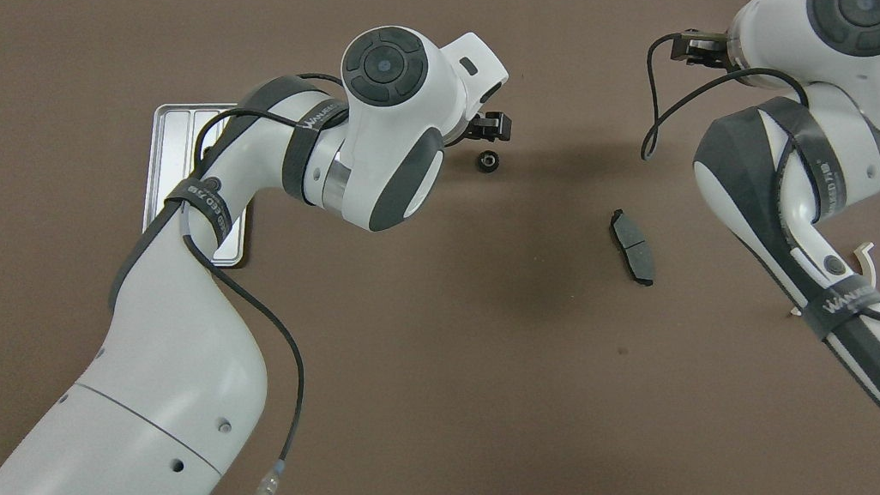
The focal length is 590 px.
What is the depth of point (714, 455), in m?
0.832
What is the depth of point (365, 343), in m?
0.849
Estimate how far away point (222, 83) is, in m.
0.893
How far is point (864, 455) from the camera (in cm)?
83.2
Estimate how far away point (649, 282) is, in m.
0.857
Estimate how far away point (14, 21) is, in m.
0.920
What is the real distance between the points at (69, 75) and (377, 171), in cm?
70.9
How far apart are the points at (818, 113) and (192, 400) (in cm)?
45.5
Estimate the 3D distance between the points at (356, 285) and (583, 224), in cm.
34.4
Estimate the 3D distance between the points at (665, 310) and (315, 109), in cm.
57.2
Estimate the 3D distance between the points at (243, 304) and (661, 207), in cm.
63.0
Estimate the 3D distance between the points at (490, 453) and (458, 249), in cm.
28.9
